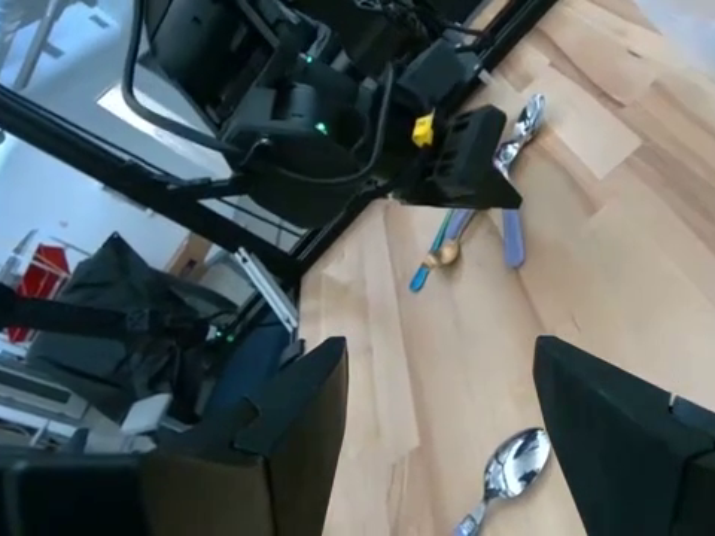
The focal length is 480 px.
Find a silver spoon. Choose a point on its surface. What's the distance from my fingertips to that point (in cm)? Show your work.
Where the fingertips would meet: pixel (449, 353), depth ~ 10.9 cm
Silver spoon: pixel (517, 462), depth ~ 30.8 cm
Forward = object depth - fingertip depth = 30.8 - 10.9 = 19.9 cm
Right of the fingertips ~ 6.3 cm
Down from the fingertips ~ 10.4 cm
Total distance = sqrt(forward**2 + right**2 + down**2) = sqrt(19.9**2 + 6.3**2 + 10.4**2) = 23.3 cm
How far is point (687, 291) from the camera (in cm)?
28.3
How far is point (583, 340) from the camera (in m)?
0.32
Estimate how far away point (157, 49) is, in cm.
29.3
